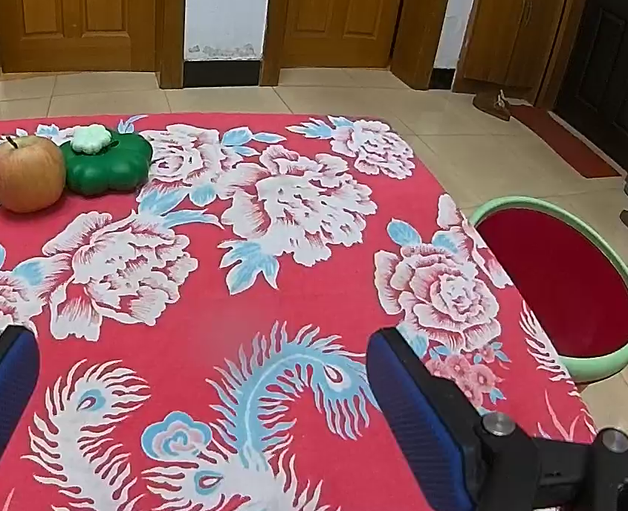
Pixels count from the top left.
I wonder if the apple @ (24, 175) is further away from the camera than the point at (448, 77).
No

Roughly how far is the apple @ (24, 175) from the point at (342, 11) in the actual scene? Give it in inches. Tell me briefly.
Measured point to point, the apple @ (24, 175) and the point at (342, 11) are 88.0 inches apart.

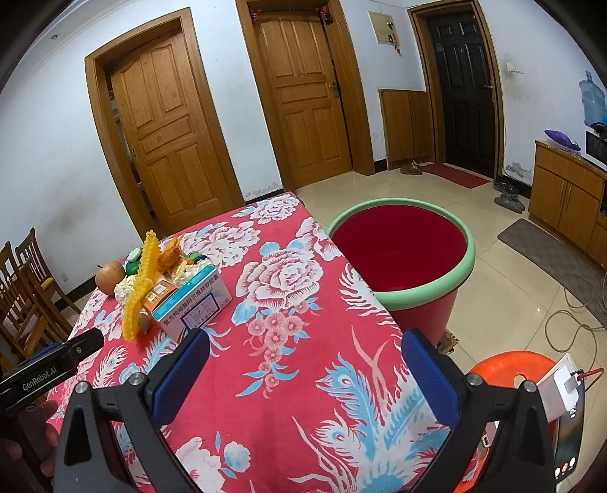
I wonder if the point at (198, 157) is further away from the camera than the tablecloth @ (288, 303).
Yes

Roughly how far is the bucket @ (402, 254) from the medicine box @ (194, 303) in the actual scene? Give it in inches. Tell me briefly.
Measured point to point, the bucket @ (402, 254) and the medicine box @ (194, 303) are 15.8 inches apart.

